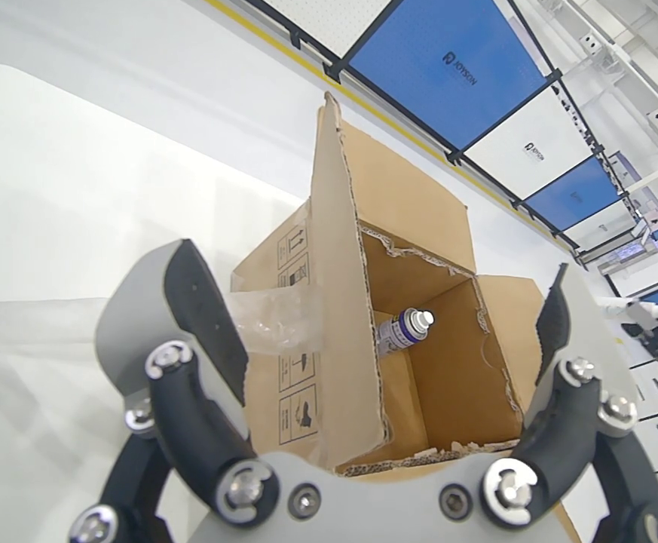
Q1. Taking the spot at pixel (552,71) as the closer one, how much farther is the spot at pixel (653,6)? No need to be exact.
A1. Approx. 230 cm

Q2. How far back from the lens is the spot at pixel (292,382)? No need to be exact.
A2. Approx. 29 cm

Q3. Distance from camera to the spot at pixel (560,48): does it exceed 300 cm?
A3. Yes

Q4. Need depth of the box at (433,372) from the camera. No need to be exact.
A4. Approx. 53 cm

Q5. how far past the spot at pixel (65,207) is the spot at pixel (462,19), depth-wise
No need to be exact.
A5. Approx. 174 cm

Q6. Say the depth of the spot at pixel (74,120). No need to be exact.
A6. Approx. 41 cm

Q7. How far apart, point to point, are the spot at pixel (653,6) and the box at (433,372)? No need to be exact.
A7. Approx. 810 cm

